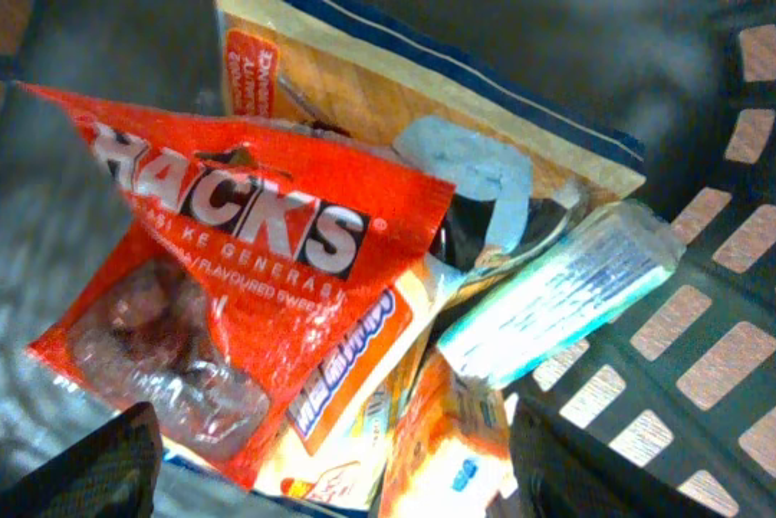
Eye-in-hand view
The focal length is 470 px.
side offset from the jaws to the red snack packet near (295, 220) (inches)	0.5 left
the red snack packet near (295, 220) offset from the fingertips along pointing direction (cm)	5.4
